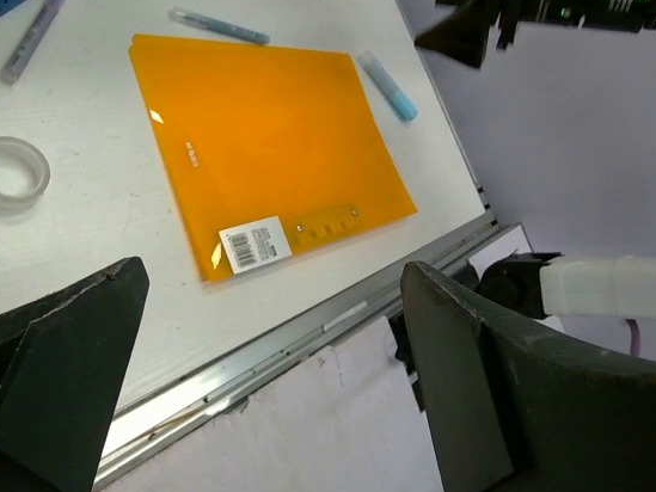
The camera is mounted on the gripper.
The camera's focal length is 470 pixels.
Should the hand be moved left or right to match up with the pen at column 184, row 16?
left

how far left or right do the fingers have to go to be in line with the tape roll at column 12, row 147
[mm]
199mm left

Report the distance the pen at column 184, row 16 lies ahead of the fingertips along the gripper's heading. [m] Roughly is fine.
0.39m

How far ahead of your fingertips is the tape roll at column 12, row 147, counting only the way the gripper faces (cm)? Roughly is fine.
17cm

